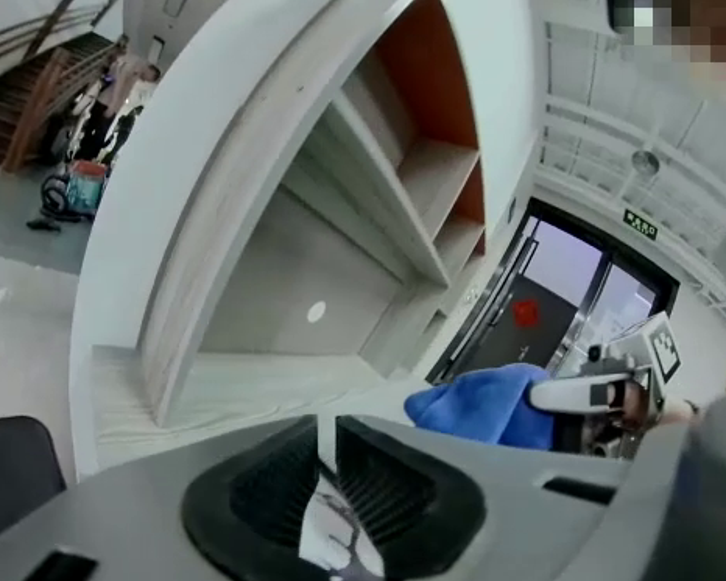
Q1. how about pixel (396, 154), is it farther than 700 millimeters from the camera
A1. No

Q2. Depth to pixel (165, 197), please. No need to be exact.
A2. Its depth is about 186 millimeters.

Q3. If you measured from the camera, how much farther would pixel (455, 228) be than pixel (324, 94)? No need to be exact.
A3. Looks like 560 millimeters.

Q4. camera to pixel (151, 355) distance pls
No need to be exact.
A4. I'd estimate 188 millimeters.

Q5. Give me the direct distance from pixel (455, 228) to pixel (324, 94). No need to be exact.
A5. Approximately 641 millimeters.

Q6. Tell me the distance from the camera to pixel (514, 239). No need to be exact.
A6. The camera is 2379 millimeters from pixel (514, 239).

Q7. What distance is pixel (388, 253) from the camera at? No need to be exact.
A7. Estimated at 561 millimeters.

